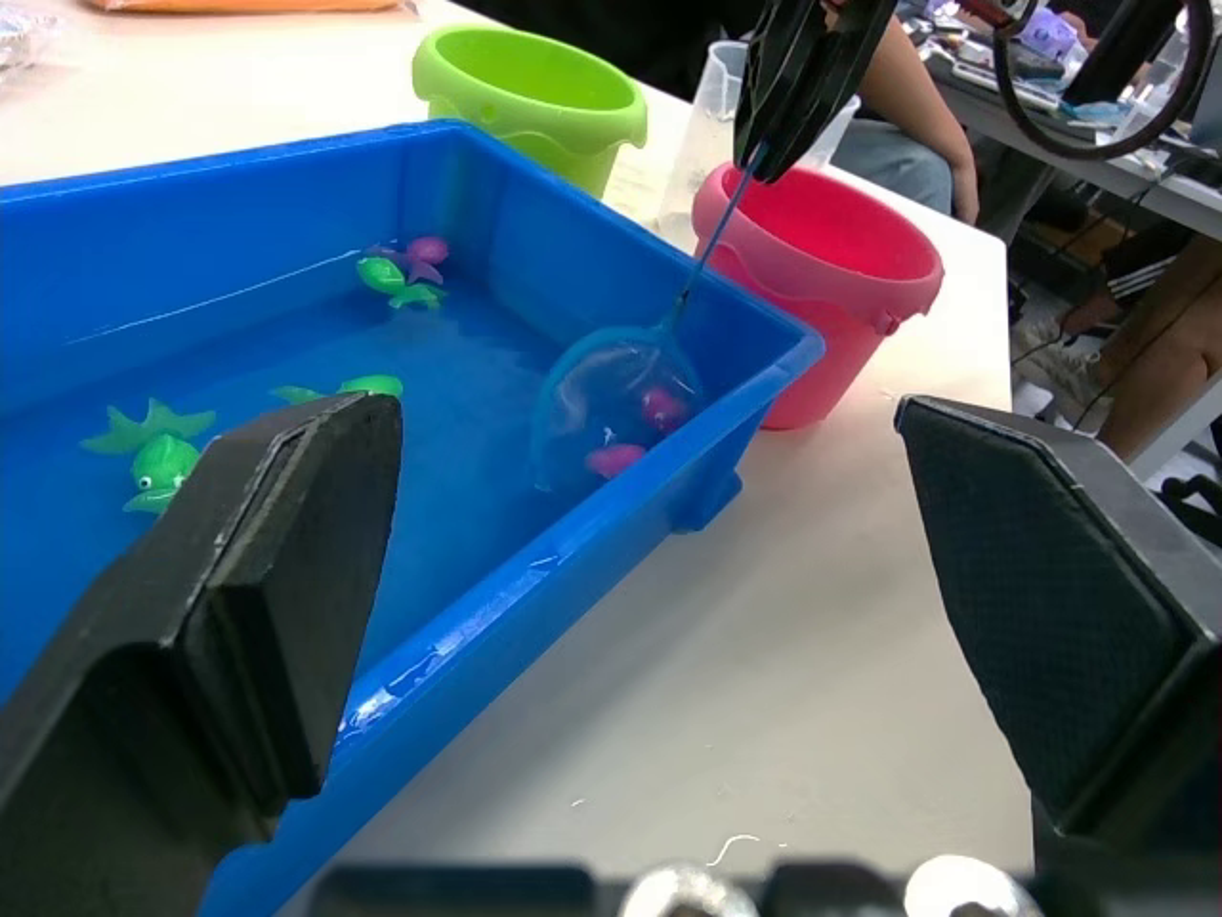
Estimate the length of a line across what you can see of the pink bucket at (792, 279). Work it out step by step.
True size ≈ 8.0 cm
Endpoints: (731, 220), (870, 356)
Size in pixels = √((870 − 731)² + (356 − 220)²) = 194 px
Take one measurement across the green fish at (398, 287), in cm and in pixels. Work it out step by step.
True size ≈ 3.6 cm
Endpoints: (357, 263), (432, 308)
Size in pixels = √((432 − 357)² + (308 − 263)²) = 87 px
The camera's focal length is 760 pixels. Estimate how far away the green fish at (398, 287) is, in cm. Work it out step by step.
Distance from the camera = focal length × true size ÷ size in pixels = 760 × 3.6 ÷ 87 = 31.4 cm
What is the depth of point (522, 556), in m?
0.159
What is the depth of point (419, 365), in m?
0.294
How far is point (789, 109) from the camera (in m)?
0.252
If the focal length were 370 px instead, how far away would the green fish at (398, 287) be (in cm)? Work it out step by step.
Distance from the camera = focal length × true size ÷ size in pixels = 370 × 3.6 ÷ 87 = 15.3 cm
